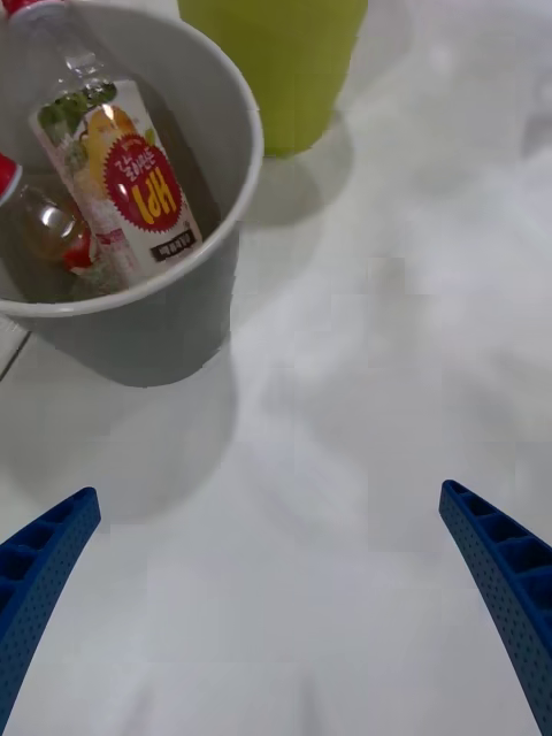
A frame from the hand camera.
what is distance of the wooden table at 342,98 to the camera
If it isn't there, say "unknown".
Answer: unknown
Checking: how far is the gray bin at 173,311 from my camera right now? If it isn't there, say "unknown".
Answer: 261 mm
